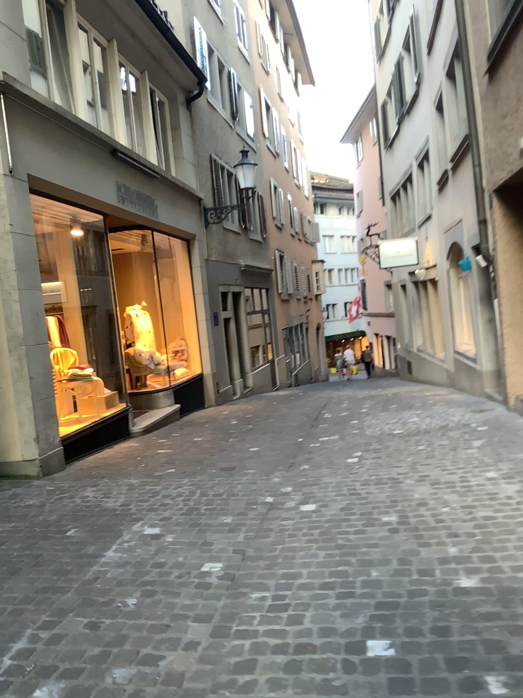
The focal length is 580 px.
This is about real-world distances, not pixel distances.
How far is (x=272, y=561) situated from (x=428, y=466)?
196cm

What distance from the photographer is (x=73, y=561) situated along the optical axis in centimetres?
331

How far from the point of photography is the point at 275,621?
2.49 meters

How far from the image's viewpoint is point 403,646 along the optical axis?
220cm

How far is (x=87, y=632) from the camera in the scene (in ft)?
8.30

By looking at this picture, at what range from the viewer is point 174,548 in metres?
3.42

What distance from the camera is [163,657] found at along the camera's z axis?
2312mm

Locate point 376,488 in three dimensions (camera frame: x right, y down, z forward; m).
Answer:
(0.85, 1.08, 4.25)

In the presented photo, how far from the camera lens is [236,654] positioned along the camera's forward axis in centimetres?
229

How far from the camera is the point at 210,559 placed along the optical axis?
3.24 meters

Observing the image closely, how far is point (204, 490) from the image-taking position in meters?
4.61

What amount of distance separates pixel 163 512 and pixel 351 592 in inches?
70.9

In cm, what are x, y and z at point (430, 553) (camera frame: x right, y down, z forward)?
(88, 110, 300)

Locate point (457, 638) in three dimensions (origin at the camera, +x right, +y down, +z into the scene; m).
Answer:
(0.75, 1.13, 2.21)
